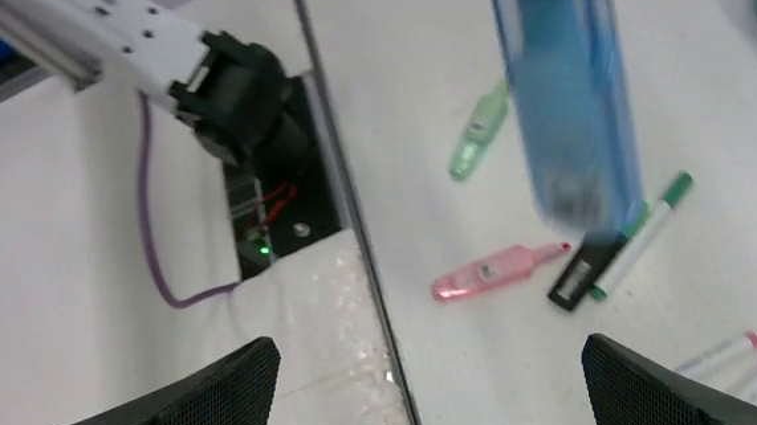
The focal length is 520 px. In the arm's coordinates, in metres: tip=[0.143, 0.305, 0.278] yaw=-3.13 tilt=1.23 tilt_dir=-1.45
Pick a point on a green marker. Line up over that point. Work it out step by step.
Green marker: pixel (643, 236)
Where the gripper would land: (538, 409)
Gap right in the image ≈ 0.090 m
Gap up in the image ≈ 0.129 m
Image right, in the arm's axes = (cos(yaw), sin(yaw)) = (cos(-3.13), sin(-3.13)) = (-1.000, -0.012)
Image up, in the arm's axes = (-sin(yaw), cos(yaw)) = (0.012, -1.000)
Move = gap right × image right + gap up × image up = 0.090 × (-1.000, -0.012) + 0.129 × (0.012, -1.000) = (-0.088, -0.130) m
Target = tip + move = (0.143, 0.305) + (-0.088, -0.130) = (0.055, 0.175) m
Distance to move = √((-0.088)² + (-0.130)²) = 0.157 m
Lined up to begin with (within 0.02 m)? 0.157 ≥ 0.02, so no
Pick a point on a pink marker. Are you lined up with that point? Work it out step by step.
Pink marker: pixel (513, 264)
Where the gripper would land: (538, 409)
Gap right in the image ≈ -0.012 m
Gap up in the image ≈ 0.114 m
Image right, in the arm's axes = (cos(yaw), sin(yaw)) = (cos(-3.13), sin(-3.13)) = (-1.000, -0.012)
Image up, in the arm's axes = (-sin(yaw), cos(yaw)) = (0.012, -1.000)
Move = gap right × image right + gap up × image up = -0.012 × (-1.000, -0.012) + 0.114 × (0.012, -1.000) = (0.013, -0.114) m
Target = tip + move = (0.143, 0.305) + (0.013, -0.114) = (0.156, 0.191) m
Distance to move = √(0.013² + (-0.114)²) = 0.115 m
Lined up (within 0.02 m)? 0.115 ≥ 0.02, so no
